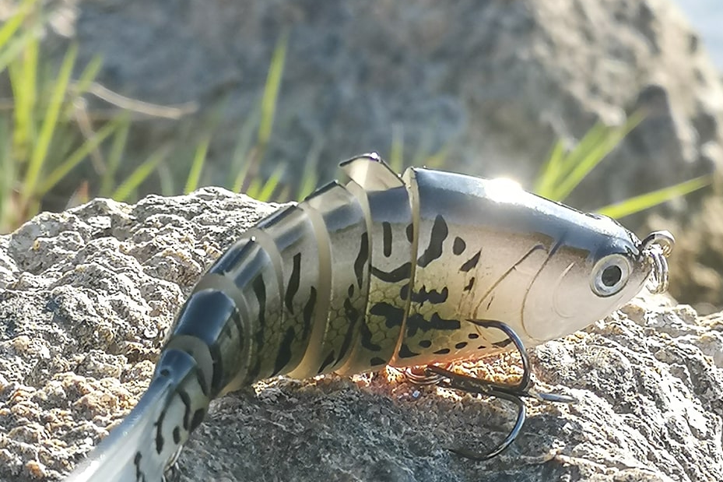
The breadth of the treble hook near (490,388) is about 1.9 cm.
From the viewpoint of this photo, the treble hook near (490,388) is 23.9 cm away.
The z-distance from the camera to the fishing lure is 23.1 cm.
